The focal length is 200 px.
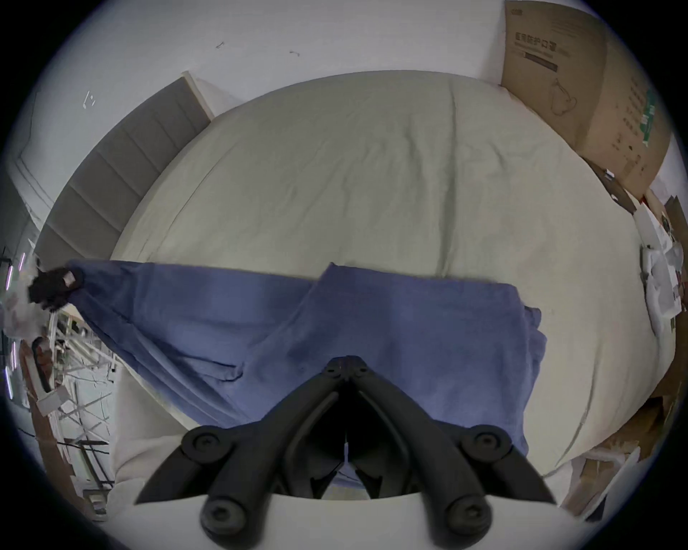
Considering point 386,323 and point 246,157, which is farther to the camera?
point 246,157

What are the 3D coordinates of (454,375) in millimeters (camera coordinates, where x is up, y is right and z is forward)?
(-78, 86, 131)

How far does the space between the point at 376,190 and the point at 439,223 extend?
0.09 meters

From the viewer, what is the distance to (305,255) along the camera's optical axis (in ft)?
0.69

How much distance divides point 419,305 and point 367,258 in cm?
6.6

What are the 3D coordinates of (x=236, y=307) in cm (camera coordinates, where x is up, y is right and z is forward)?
(-3.3, -11.1, 19.0)

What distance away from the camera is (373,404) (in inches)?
2.58

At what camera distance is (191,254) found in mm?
255

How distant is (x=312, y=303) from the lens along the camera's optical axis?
0.581 ft

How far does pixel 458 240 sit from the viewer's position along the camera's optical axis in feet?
0.59

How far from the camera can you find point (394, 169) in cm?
23.9

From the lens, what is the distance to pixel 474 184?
205mm

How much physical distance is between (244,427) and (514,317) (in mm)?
202

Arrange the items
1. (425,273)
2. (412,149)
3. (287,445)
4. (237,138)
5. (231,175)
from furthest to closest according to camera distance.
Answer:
1. (237,138)
2. (231,175)
3. (412,149)
4. (425,273)
5. (287,445)

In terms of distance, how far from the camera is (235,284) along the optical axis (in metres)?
0.21

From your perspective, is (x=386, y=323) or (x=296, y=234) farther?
(x=296, y=234)

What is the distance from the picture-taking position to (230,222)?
0.26 m

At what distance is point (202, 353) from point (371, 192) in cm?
26.5

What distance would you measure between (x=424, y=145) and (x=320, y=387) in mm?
327

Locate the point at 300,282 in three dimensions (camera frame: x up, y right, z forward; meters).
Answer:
(-0.007, -0.042, 0.194)

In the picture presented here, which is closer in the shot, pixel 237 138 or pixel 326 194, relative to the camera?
pixel 326 194

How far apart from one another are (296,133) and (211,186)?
204mm

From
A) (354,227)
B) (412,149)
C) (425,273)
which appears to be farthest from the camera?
(412,149)
